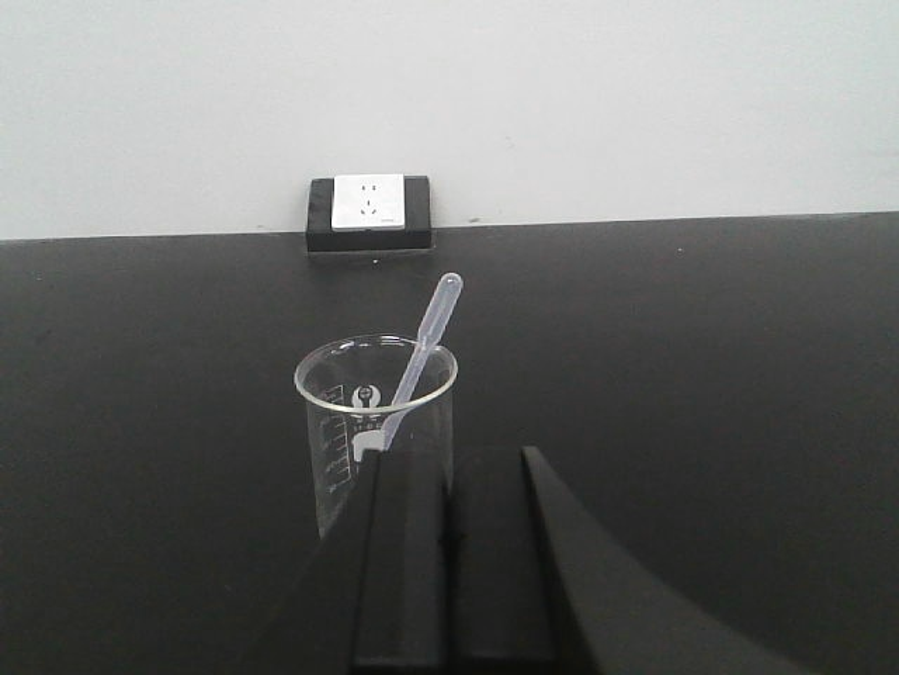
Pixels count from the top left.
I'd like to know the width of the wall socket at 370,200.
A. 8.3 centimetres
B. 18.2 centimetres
A

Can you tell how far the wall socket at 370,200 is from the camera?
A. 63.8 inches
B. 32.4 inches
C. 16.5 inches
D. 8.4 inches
B

